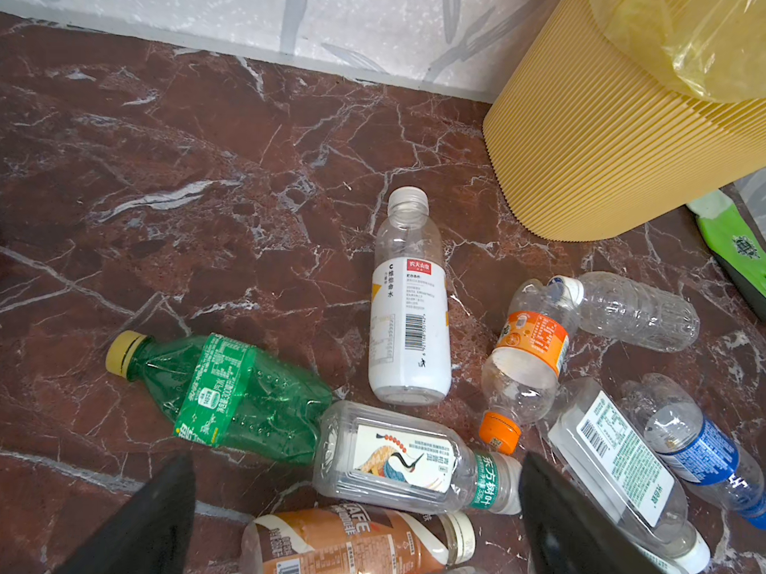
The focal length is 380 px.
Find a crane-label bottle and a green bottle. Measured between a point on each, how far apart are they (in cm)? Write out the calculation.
Crane-label bottle: pixel (398, 465), depth ≈ 26.2 cm
Green bottle: pixel (227, 391), depth ≈ 27.1 cm
Offset in the image plane ≈ 12.8 cm
Depth offset = 27.1 − 26.2 = 0.9 cm
Distance = √(offset in the image plane² + depth offset²) = √(12.8² + 0.9²) = 12.8 cm
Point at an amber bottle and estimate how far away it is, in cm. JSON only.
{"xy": [345, 550], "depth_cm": 23.6}
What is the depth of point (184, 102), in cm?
40.2
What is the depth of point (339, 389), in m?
0.33
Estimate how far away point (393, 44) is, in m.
0.51
